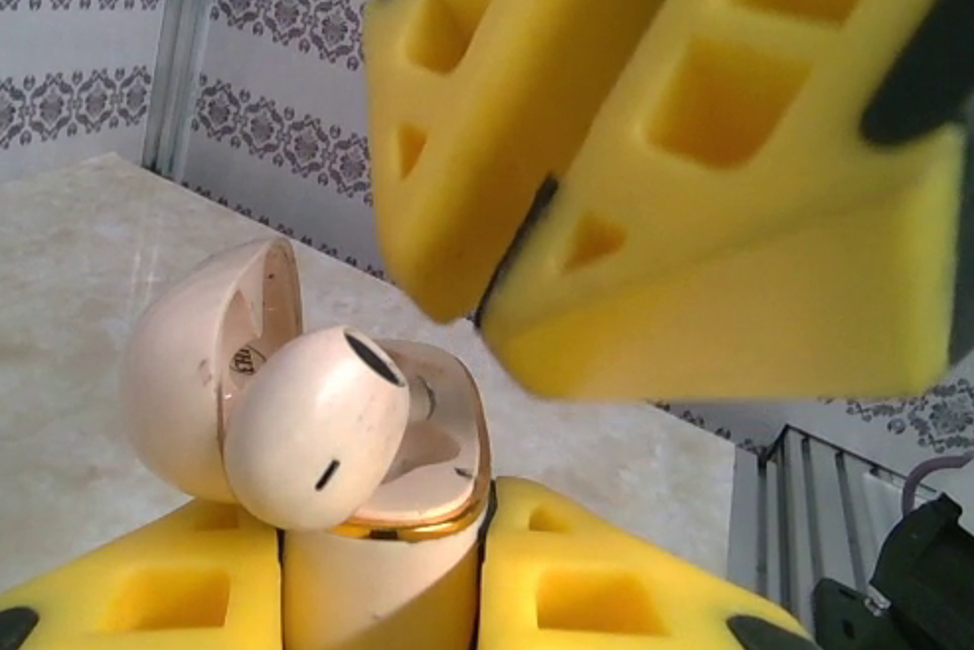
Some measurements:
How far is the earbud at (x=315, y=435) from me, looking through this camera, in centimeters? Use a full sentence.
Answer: The earbud at (x=315, y=435) is at a depth of 6.7 cm.
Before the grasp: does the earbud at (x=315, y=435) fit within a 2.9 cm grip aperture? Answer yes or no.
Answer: yes
